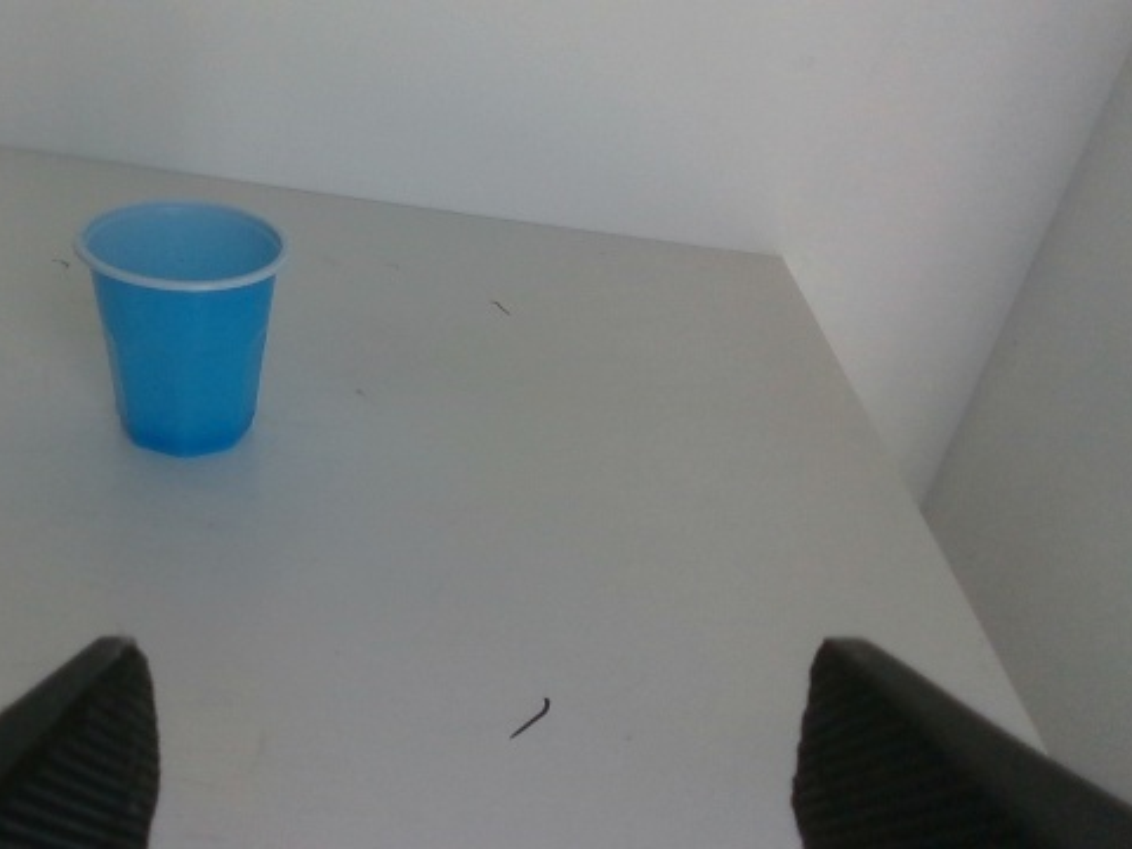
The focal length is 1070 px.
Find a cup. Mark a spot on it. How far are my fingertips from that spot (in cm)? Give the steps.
Where the fingertips would meet: at (489, 706), depth ≈ 11.9 cm
Cup: at (185, 258), depth ≈ 39.8 cm
Ahead = object depth − fingertip depth = 39.8 − 11.9 = 27.9 cm
Right of the fingertips ≈ -9.8 cm
Down from the fingertips ≈ -9.3 cm
Straight-line distance = √(ahead² + right² + down²) = √(27.9² + (-9.8)² + (-9.3)²) = 31.0 cm
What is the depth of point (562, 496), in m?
0.41
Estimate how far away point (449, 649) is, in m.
0.34
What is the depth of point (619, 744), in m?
0.31
